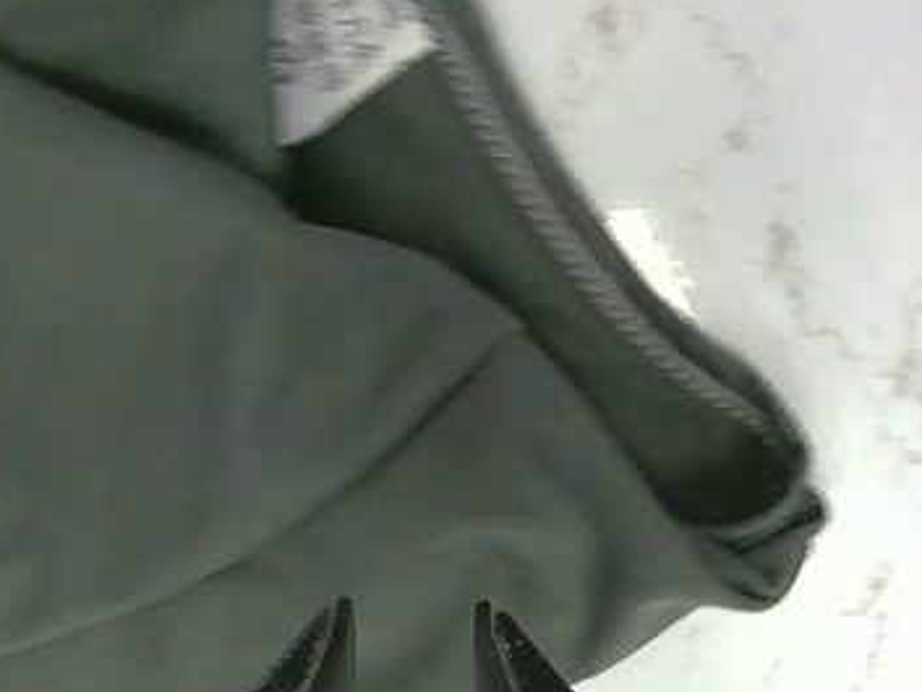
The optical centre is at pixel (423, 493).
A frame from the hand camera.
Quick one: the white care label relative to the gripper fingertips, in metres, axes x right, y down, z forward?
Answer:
-0.010, -0.098, 0.022
